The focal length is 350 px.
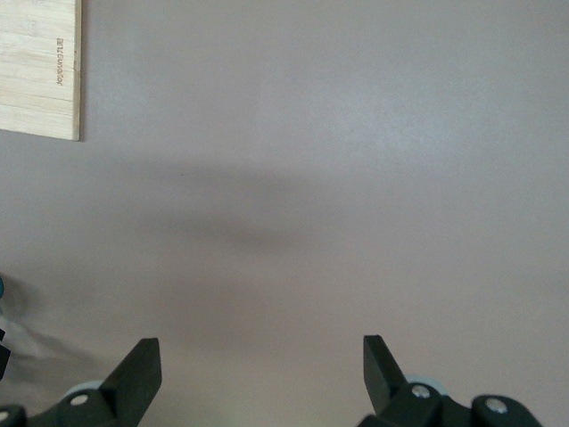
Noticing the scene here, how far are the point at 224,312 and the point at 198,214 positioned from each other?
181mm

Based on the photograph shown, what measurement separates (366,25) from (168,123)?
13.36 inches

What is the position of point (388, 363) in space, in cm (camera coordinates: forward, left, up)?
(12.2, -3.7, -5.4)

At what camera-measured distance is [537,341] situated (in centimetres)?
56.1

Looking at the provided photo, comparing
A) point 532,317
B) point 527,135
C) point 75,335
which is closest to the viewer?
point 527,135

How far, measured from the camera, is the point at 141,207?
1.946 ft

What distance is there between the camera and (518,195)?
0.522 metres

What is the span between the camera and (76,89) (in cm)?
55.6

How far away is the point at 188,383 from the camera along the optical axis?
0.649 m

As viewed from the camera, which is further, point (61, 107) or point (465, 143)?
point (61, 107)

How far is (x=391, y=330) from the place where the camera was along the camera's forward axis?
0.585 m

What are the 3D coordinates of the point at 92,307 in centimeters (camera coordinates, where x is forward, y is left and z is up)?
(64.1, 35.9, -17.5)

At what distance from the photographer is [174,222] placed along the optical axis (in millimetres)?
591

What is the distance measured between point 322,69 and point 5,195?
0.594m

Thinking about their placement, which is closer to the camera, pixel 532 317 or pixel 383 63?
pixel 383 63

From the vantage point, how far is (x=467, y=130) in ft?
1.683

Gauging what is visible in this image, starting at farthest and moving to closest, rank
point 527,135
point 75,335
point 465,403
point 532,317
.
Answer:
1. point 75,335
2. point 465,403
3. point 532,317
4. point 527,135

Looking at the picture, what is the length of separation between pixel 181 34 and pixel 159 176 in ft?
0.745

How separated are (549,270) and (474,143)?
0.784ft

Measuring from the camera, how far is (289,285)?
0.590 meters

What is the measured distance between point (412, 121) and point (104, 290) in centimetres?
60.4

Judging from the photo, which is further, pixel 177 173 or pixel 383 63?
pixel 177 173

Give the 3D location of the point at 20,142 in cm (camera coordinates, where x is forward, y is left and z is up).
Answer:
(59.4, 45.5, 12.3)
